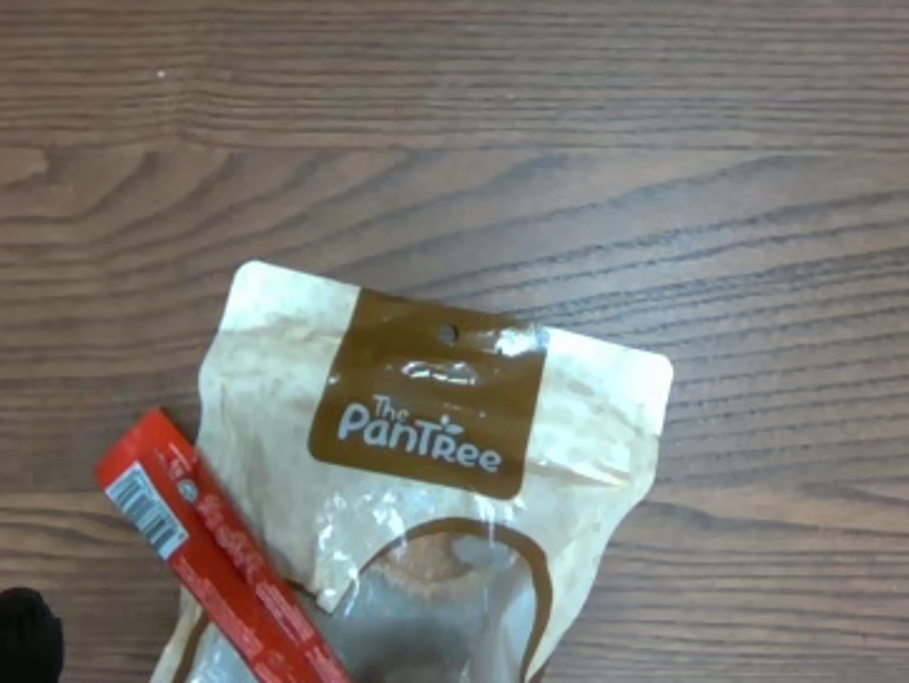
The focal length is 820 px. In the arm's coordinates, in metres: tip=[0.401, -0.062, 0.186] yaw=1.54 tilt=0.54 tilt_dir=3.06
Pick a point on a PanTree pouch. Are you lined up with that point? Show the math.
PanTree pouch: at (428, 443)
Spot straight below the gripper: (459, 501)
Gap right in the image ≈ -0.011 m
Gap up in the image ≈ 0.018 m
Image right, in the arm's axes = (cos(yaw), sin(yaw)) = (cos(1.54), sin(1.54)) = (0.031, 1.000)
Image up, in the arm's axes = (-sin(yaw), cos(yaw)) = (-1.000, 0.031)
Move = gap right × image right + gap up × image up = -0.011 × (0.031, 1.000) + 0.018 × (-1.000, 0.031) = (-0.018, -0.010) m
Goal = tip + move = (0.401, -0.062) + (-0.018, -0.010) = (0.383, -0.072) m
Distance to move = √((-0.018)² + (-0.010)²) = 0.021 m
Lined up (within 0.02 m)? 0.021 ≥ 0.02, so no
